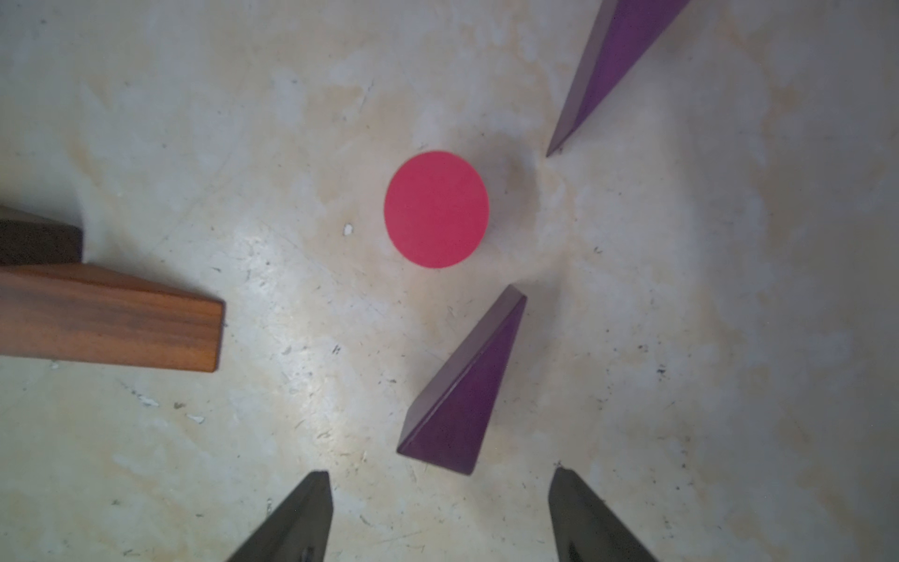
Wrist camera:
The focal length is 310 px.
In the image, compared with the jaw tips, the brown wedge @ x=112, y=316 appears higher.
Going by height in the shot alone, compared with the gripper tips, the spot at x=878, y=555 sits lower.
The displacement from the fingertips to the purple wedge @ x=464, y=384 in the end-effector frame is 0.6 cm to the right, 1.7 cm up and 2.0 cm forward.
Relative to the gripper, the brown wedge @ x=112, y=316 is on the left.
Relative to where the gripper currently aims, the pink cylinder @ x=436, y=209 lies 0.3 cm to the left and 6.9 cm up.
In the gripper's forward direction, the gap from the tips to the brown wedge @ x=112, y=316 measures 4.0 cm.
